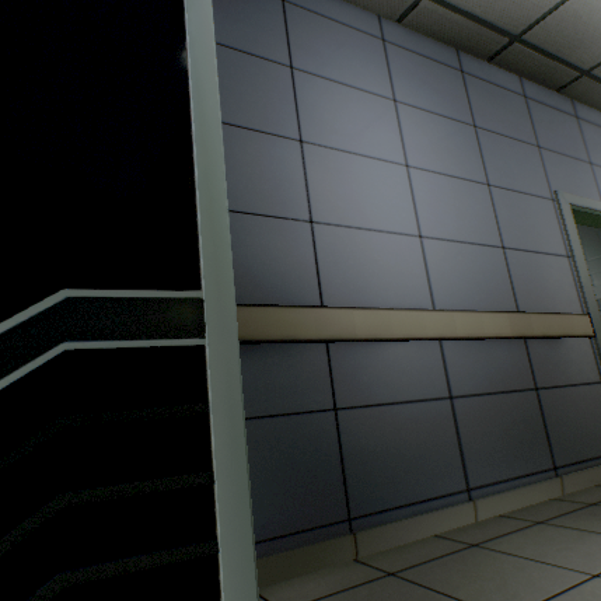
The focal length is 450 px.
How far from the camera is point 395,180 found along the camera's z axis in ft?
9.39

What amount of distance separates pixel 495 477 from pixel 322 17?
9.80 ft

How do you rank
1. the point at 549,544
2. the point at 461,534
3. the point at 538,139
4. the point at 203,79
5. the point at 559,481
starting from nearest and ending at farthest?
the point at 203,79, the point at 549,544, the point at 461,534, the point at 559,481, the point at 538,139

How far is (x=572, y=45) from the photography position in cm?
382

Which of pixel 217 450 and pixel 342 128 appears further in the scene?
pixel 342 128

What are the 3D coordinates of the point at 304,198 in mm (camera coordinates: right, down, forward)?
(12, -551, 2421)

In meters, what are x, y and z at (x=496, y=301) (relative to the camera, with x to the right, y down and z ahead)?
(1.28, 0.01, 3.09)

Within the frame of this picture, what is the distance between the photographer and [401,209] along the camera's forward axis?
9.25 ft

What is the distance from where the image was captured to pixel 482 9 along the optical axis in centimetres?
331

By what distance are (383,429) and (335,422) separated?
0.30m

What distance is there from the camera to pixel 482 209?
3.28 meters

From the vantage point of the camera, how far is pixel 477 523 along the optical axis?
96.2 inches

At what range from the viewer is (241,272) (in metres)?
2.10

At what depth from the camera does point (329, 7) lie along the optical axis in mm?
2951

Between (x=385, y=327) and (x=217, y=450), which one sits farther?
(x=385, y=327)

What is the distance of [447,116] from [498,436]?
7.26 feet

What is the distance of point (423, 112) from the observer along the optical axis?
321cm

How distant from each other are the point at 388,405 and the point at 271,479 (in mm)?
770

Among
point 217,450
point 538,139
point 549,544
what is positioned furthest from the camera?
point 538,139

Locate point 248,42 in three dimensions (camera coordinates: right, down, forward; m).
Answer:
(-0.30, -1.45, 2.49)

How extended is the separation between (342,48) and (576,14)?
1.93 metres

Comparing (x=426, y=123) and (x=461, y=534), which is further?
(x=426, y=123)

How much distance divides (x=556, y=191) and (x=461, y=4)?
5.41 ft
